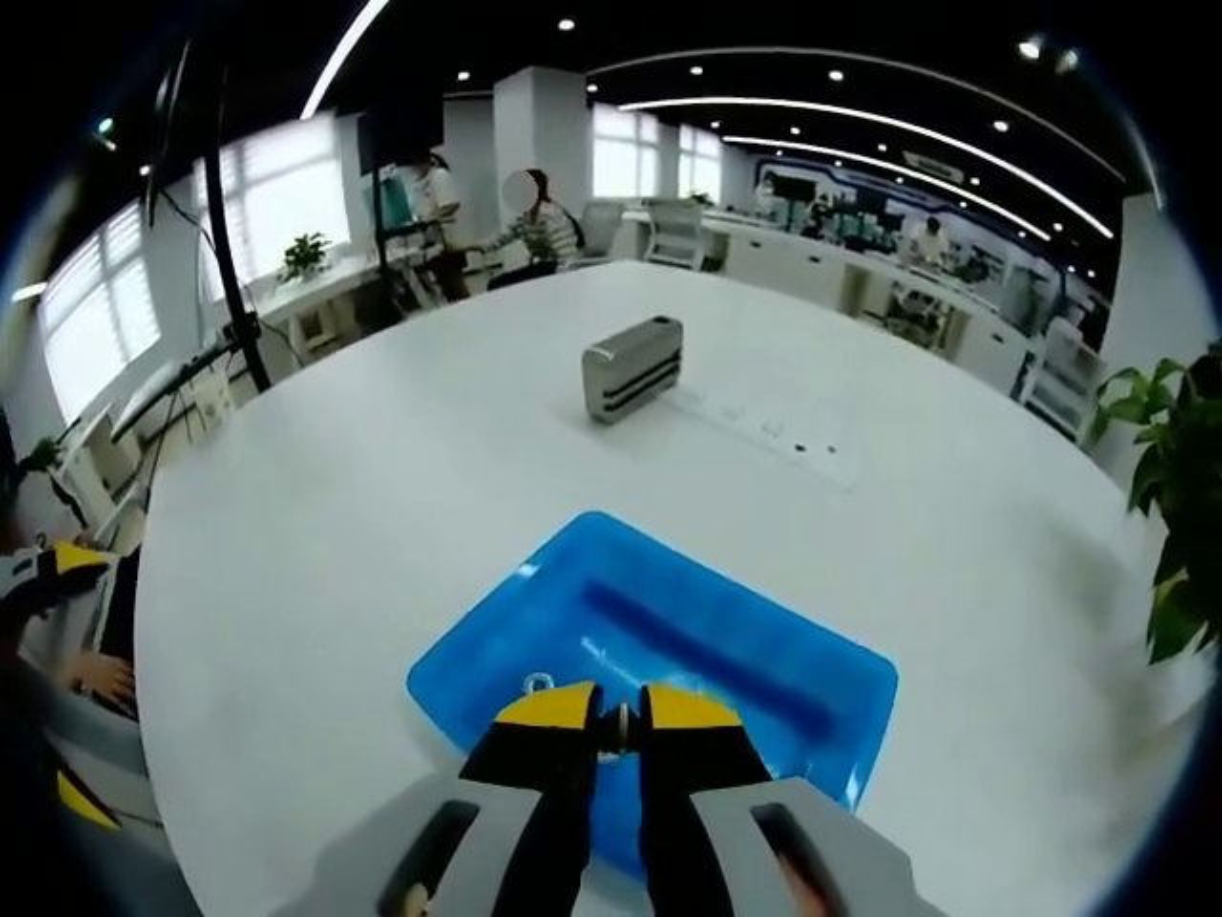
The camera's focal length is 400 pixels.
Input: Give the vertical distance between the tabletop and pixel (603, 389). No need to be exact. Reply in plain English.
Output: Its height is 4 cm.
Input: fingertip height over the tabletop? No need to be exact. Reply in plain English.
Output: The drop is 6 cm.
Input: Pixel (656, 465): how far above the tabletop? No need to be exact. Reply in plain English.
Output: It's 0 cm up.
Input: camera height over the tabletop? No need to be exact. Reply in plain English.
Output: The camera is at 19 cm.
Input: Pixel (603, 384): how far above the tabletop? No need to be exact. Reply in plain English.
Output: Its height is 4 cm.
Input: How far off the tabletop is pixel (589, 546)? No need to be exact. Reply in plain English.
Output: Its height is 4 cm.
